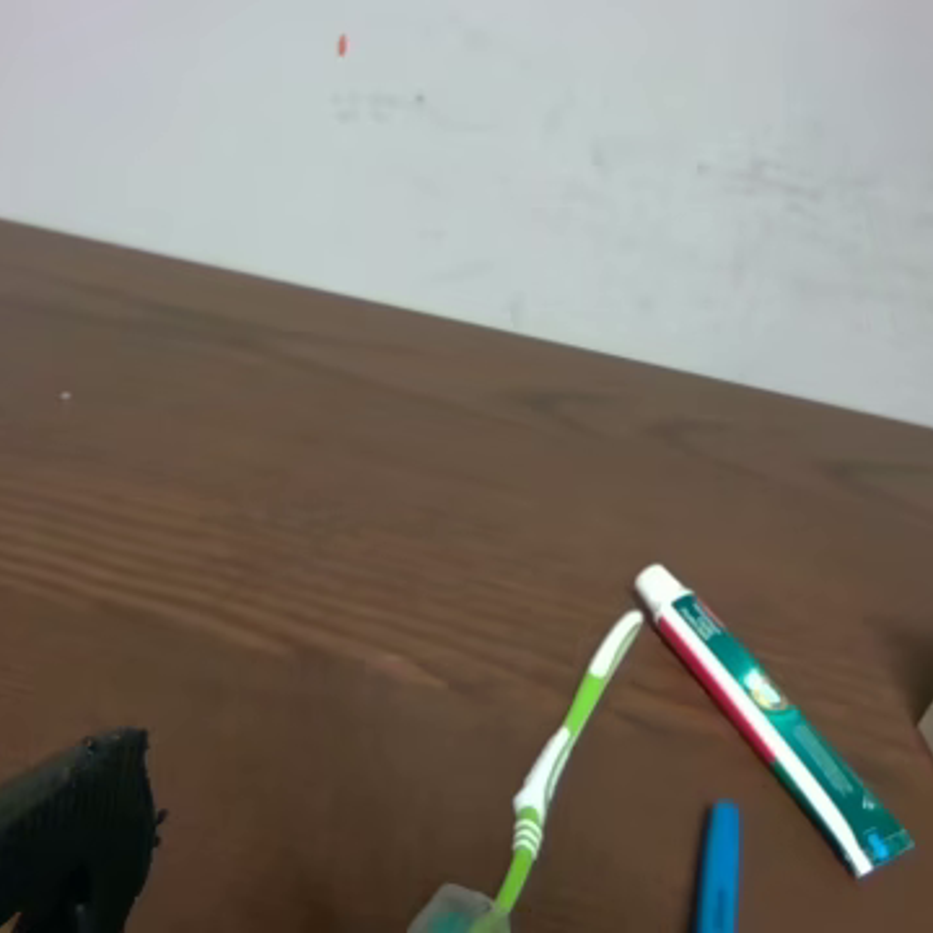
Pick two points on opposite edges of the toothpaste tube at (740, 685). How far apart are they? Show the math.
True size ≈ 14.4 cm
Endpoints: (644, 570), (886, 861)
Size in pixels = √((886 - 644)² + (861 - 570)²) = 378 px
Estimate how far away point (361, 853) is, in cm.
25.9
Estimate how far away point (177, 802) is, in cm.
26.1
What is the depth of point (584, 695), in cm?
32.5
